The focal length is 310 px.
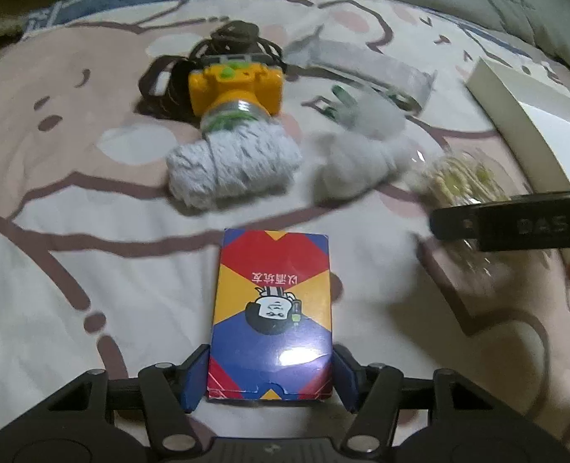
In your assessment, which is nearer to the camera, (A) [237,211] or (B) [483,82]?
(A) [237,211]

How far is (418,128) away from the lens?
0.257m

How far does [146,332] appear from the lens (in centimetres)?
14.7

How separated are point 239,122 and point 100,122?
0.425 ft

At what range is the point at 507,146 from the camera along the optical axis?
10.80 inches

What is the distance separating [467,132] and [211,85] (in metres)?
0.245

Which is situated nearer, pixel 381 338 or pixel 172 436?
pixel 172 436

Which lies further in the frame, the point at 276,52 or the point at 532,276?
the point at 276,52

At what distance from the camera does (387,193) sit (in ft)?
0.694

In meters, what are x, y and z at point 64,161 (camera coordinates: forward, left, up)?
(0.192, 0.166, 0.061)

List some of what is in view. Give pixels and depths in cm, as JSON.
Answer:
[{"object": "cartoon-print bedsheet", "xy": [43, 267], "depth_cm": 14.9}, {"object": "rolled grey-white cloth", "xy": [231, 167], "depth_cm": 17.5}]

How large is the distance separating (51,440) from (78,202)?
17.5cm

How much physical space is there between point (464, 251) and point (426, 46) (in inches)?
12.24

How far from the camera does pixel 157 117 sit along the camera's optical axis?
23.6cm

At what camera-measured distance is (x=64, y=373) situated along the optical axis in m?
0.123

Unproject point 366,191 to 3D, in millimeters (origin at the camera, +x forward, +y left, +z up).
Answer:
(211, -57, 29)

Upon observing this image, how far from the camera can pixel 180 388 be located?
0.094 meters

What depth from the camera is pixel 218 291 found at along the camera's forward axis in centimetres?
14.7
